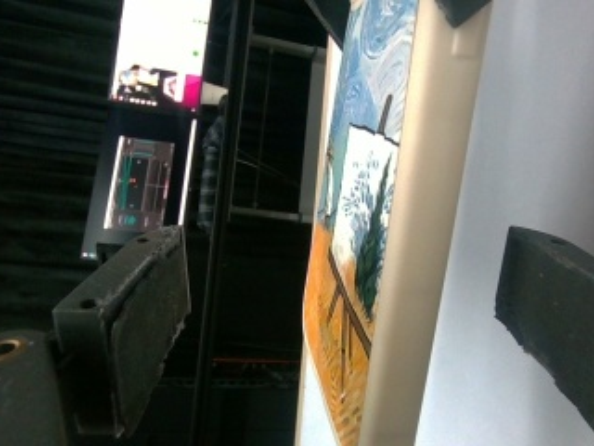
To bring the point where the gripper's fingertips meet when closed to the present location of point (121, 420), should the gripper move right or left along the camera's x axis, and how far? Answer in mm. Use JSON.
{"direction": "left", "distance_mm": 44}

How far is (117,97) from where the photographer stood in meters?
1.583

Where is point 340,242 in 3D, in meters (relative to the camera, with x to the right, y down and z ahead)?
(0.012, 0.005, 0.111)

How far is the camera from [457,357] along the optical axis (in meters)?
0.199

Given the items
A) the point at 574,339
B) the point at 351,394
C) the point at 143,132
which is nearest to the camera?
the point at 574,339

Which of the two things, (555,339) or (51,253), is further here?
(51,253)

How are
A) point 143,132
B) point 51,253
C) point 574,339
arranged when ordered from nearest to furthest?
1. point 574,339
2. point 143,132
3. point 51,253

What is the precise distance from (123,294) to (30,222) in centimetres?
205.5

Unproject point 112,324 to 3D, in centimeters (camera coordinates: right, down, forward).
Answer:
(-3.1, 1.7, 6.9)

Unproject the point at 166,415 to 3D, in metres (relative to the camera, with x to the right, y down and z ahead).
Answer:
(-0.407, 0.599, 1.261)

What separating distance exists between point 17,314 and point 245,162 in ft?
3.859

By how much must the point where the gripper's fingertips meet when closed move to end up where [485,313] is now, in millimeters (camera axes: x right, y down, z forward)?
(74, 34, 70)

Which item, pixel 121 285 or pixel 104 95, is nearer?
pixel 121 285

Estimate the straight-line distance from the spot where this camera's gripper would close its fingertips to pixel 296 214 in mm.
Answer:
1584

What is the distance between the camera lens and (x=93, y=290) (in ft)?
0.242

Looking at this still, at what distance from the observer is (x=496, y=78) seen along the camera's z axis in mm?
193

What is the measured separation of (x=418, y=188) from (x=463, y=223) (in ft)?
0.486

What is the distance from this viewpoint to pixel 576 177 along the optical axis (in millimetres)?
145

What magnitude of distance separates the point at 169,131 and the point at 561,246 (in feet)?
5.433

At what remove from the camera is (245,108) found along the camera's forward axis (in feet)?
6.095

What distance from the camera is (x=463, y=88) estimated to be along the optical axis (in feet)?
0.225

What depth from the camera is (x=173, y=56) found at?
1.620m

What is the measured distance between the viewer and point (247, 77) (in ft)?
6.140

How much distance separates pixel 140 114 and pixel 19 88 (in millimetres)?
686

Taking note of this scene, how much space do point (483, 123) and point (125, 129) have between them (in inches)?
63.23

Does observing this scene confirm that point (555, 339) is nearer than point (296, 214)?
Yes

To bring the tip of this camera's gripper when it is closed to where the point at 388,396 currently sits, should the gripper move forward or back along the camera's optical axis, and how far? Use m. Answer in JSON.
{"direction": "back", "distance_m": 0.030}
